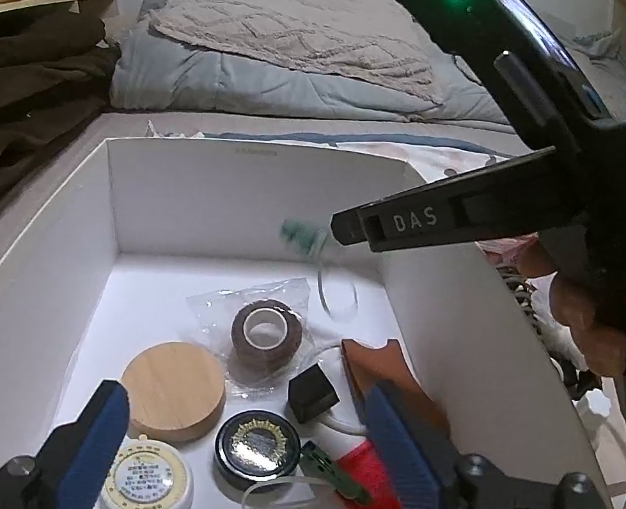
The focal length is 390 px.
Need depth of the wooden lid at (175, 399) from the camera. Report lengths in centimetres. approximately 21.6 centimetres
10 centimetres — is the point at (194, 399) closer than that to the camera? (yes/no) no
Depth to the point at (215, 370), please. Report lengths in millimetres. approximately 239 millimetres
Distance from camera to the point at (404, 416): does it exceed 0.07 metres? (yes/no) yes
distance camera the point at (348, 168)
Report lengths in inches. approximately 13.2 inches
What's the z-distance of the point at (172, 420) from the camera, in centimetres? approximately 20.4 centimetres
